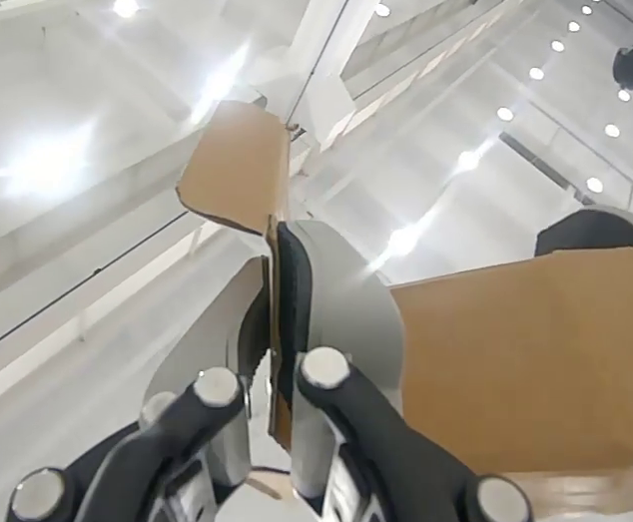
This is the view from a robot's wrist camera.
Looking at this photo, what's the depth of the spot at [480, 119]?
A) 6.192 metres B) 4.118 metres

A) 6.192 metres

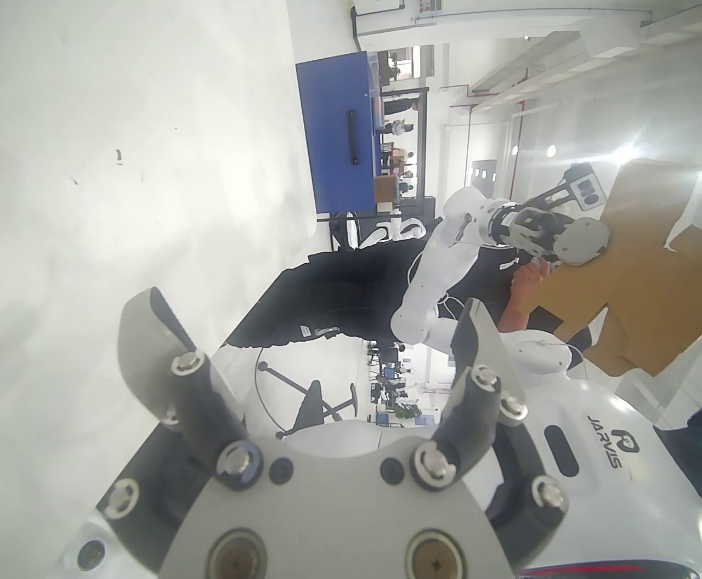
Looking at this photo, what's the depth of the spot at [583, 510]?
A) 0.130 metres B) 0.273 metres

B) 0.273 metres

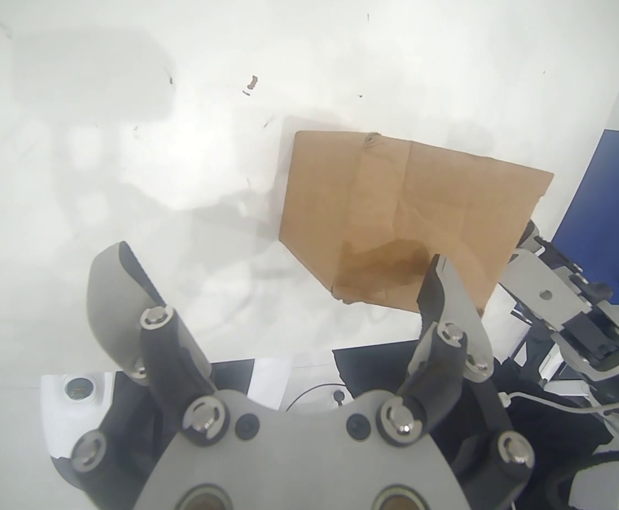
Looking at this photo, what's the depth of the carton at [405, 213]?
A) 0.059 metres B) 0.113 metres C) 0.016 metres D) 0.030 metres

B) 0.113 metres

